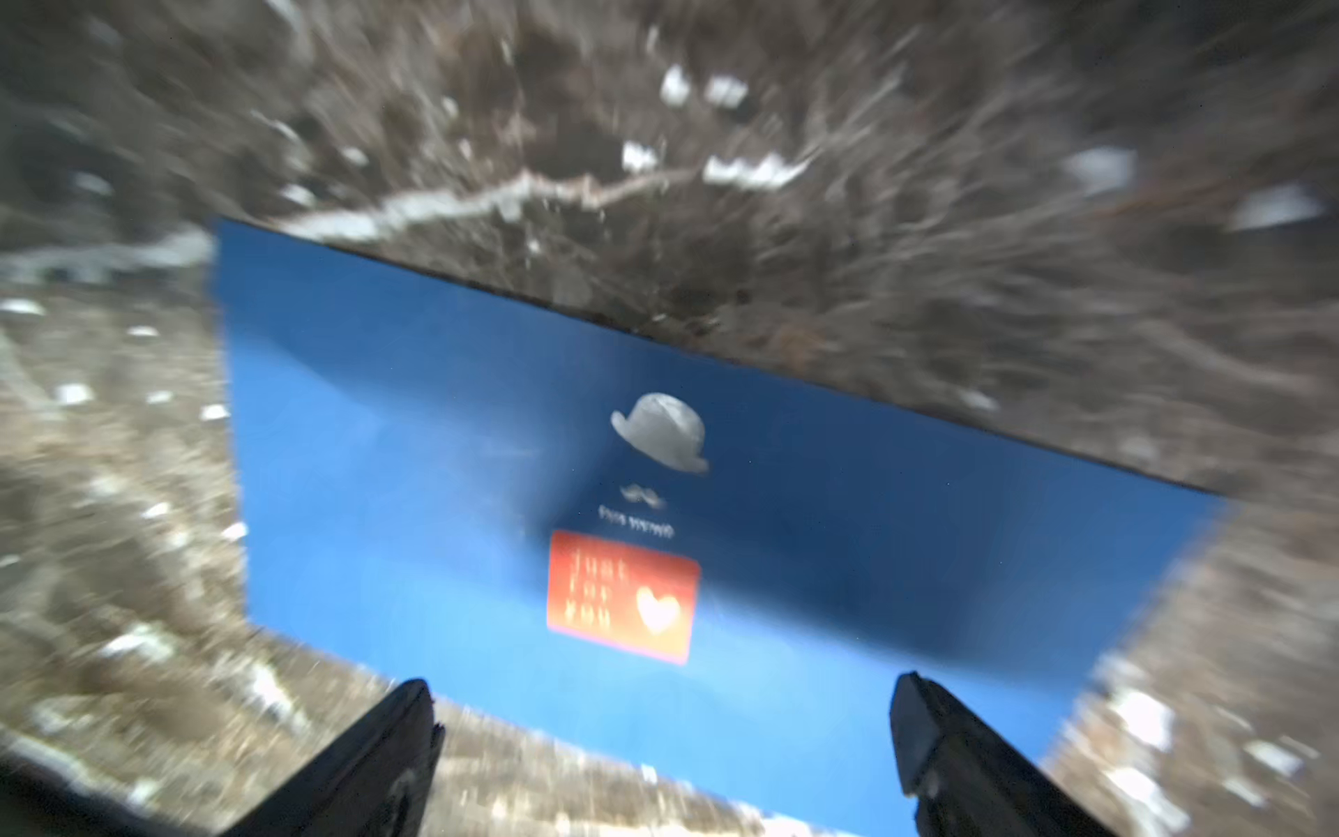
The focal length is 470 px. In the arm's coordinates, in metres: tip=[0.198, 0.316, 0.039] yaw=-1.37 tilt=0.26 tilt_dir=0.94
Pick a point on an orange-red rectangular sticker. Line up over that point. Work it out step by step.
Orange-red rectangular sticker: pixel (621, 588)
Going straight down, the gripper lands at: (682, 618)
Error right in the picture: about -0.016 m
Error up in the picture: about 0.007 m
Picture right, in the arm's axes = (cos(yaw), sin(yaw)) = (cos(-1.37), sin(-1.37)) = (0.199, -0.980)
Picture up, in the arm's axes = (-sin(yaw), cos(yaw)) = (0.980, 0.199)
Move = error right * picture right + error up * picture up = -0.016 * (0.199, -0.980) + 0.007 * (0.980, 0.199) = (0.004, 0.017) m
New position = tip + move = (0.198, 0.316) + (0.004, 0.017) = (0.202, 0.333) m
Length of the move = sqrt(0.004^2 + 0.017^2) = 0.017 m
Lined up before moving (within 0.02 m)? 0.017 < 0.02, so yes
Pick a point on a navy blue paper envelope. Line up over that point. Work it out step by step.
Navy blue paper envelope: pixel (457, 431)
Going straight down, the gripper lands at: (682, 618)
Error right in the picture: about -0.054 m
Error up in the picture: about 0.044 m
Picture right, in the arm's axes = (cos(yaw), sin(yaw)) = (cos(-1.37), sin(-1.37)) = (0.199, -0.980)
Picture up, in the arm's axes = (-sin(yaw), cos(yaw)) = (0.980, 0.199)
Move = error right * picture right + error up * picture up = -0.054 * (0.199, -0.980) + 0.044 * (0.980, 0.199) = (0.032, 0.062) m
New position = tip + move = (0.198, 0.316) + (0.032, 0.062) = (0.230, 0.378) m
Length of the move = sqrt(0.032^2 + 0.062^2) = 0.070 m
Lined up before moving (within 0.02 m)? 0.070 >= 0.02, so no
